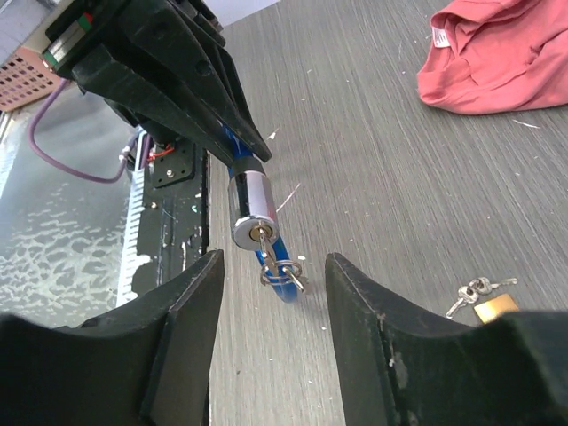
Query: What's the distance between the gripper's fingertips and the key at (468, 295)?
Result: 0.232m.
